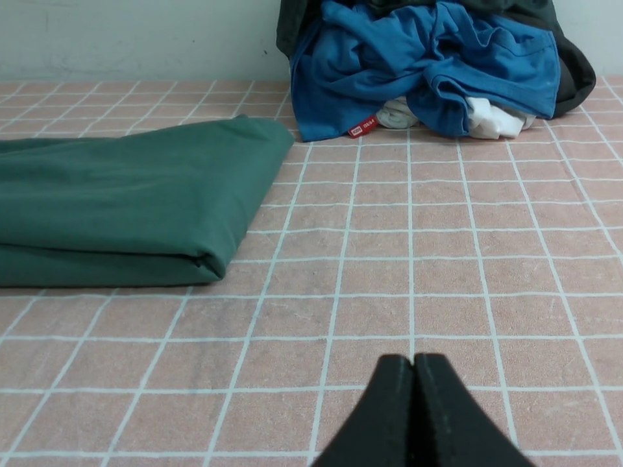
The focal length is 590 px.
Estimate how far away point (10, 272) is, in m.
0.399
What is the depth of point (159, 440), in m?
0.297
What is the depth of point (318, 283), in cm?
40.5
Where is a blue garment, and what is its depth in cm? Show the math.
Position in the image: (435, 56)
Endpoints: (291, 71), (558, 64)
Span in pixels = √((558 − 291)² + (71 − 64)²) = 267 px
Physical span ≈ 26.9 cm
Distance from the camera = focal length × physical span / span in pixels = 590 × 26.9 / 267 = 59.4 cm
